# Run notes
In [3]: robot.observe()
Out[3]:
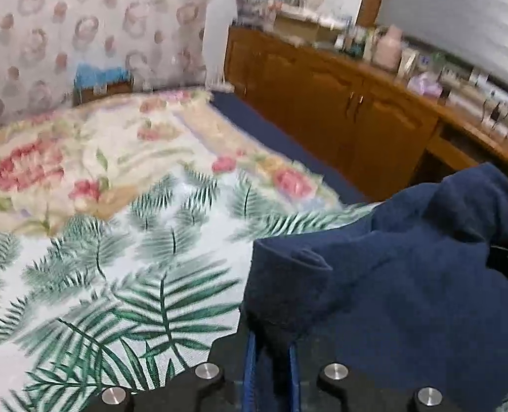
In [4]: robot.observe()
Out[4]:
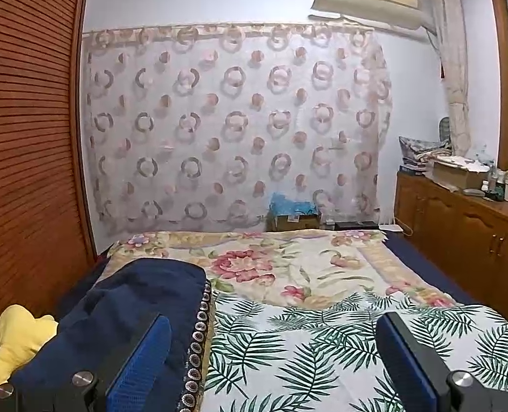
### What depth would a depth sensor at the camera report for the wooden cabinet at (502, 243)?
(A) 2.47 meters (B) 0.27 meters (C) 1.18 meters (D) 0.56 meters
(C) 1.18 meters

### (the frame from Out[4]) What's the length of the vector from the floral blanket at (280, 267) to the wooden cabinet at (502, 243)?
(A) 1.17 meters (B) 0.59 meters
(A) 1.17 meters

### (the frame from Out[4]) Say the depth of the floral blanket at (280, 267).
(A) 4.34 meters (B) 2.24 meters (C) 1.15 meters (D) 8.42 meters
(C) 1.15 meters

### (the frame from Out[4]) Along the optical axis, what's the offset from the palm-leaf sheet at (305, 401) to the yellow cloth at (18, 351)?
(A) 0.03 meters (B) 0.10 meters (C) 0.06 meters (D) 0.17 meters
(B) 0.10 meters

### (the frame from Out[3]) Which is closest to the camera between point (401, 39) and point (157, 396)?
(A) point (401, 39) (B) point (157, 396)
(B) point (157, 396)

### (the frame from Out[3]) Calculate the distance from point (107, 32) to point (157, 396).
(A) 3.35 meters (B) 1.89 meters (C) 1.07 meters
(B) 1.89 meters

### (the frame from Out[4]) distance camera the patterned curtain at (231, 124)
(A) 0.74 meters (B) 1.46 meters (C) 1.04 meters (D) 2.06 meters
(D) 2.06 meters

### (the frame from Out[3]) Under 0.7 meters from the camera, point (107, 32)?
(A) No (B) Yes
(A) No

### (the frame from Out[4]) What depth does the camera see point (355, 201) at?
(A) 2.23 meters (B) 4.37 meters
(A) 2.23 meters

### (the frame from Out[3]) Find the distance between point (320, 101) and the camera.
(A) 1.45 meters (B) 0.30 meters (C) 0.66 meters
(A) 1.45 meters

